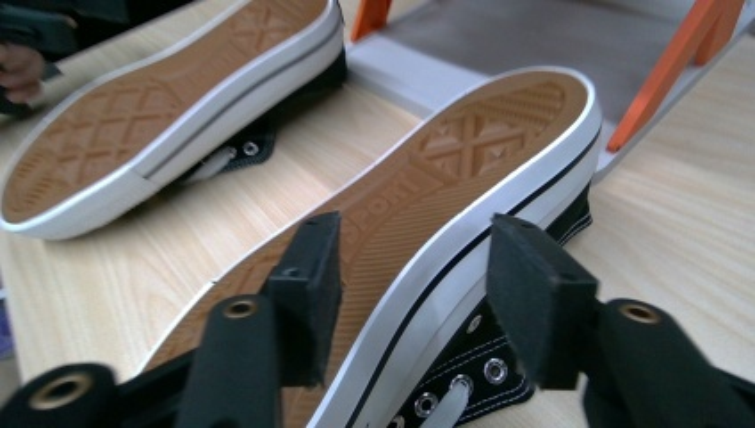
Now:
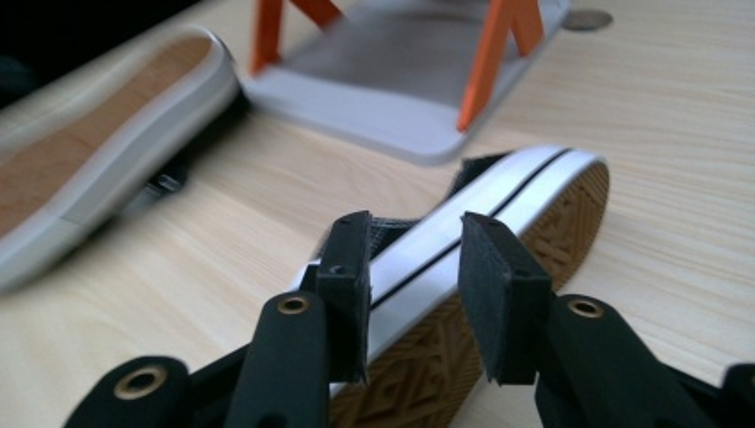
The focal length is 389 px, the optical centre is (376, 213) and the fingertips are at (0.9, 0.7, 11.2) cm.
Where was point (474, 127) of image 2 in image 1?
[626, 148]
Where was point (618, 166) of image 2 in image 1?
out of view
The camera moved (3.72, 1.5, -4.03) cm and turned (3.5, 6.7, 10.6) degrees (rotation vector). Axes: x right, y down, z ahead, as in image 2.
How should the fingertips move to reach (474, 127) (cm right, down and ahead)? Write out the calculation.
Same point in image 1: (626, 148)
Lens distortion: small
With the camera's turn undone = (626, 148) rotated by (-3.5, -6.7, -10.6) degrees = (551, 138)
Disparity in x = 551 - 474 = 77 px
Pixels from centre = 551 - 376 = 175 px
Depth = (focal length · move right - pixels from centre · move ahead) / disparity = (389 · 3.72 - 175 · (-4.03)) / 77 = (1447.08 - (-705.25)) / 77 = 2152.33 / 77 = 28.0 cm
Right of the camera = (x - centre x) · depth / focal length = (474 - 376) · 28.0 / 389 = 7.1 cm
Down from the camera = (y - centre y) · depth / focal length = (127 - 213) · 28.0 / 389 = -6.2 cm
Offset = (right, down, depth) - fingertips = (7.1, -6.2, 28.0) - (0.9, 0.7, 11.2) = (6.2, -6.9, 16.8) cm
If I closed now, would that point be between the fingertips? no
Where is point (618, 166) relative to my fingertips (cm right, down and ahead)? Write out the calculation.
Same point in image 1: out of view, so can't triangulate
Depth by eye ≈ 24.0 cm
Right of the camera ≈ 15.1 cm
Down from the camera ≈ -2.9 cm
Offset = (right, down, depth) - fingertips = (15.1, -2.9, 24.0) - (0.9, 0.7, 11.2) = (14.2, -3.6, 12.8) cm
If I closed now, would that point be between the fingertips? no
